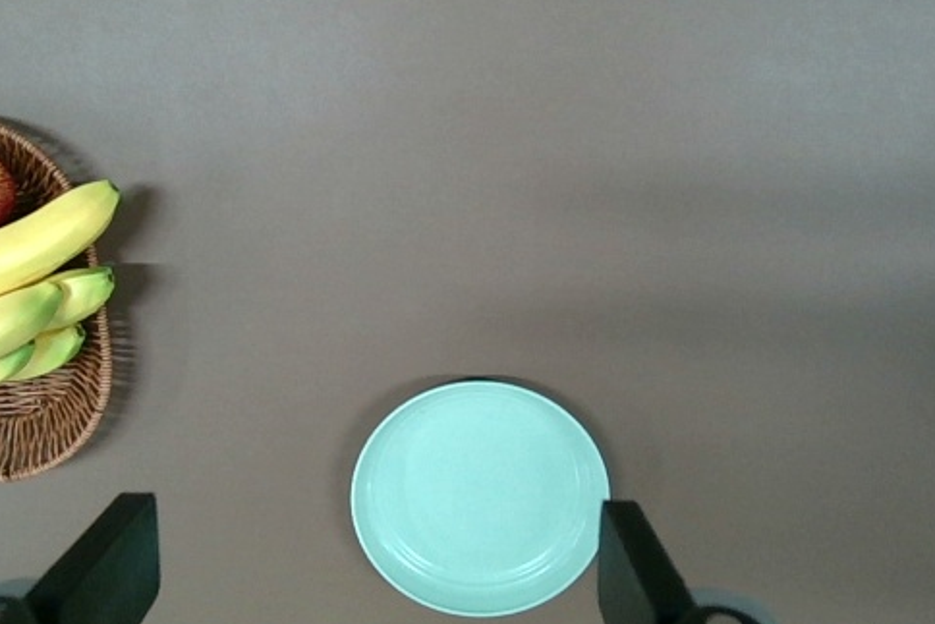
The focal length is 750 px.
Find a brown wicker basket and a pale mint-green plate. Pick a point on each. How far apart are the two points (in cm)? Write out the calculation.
Brown wicker basket: at (16, 429), depth ≈ 58.7 cm
Pale mint-green plate: at (480, 482), depth ≈ 59.4 cm
Gap in the image plane ≈ 36.8 cm
Depth gap = 59.4 - 58.7 = 0.7 cm
Total distance = √(gap in the image plane² + depth gap²) = √(36.8² + 0.7²) = 36.8 cm
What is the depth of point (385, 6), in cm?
53.0
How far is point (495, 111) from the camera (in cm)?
54.2
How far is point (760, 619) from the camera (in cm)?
61.8
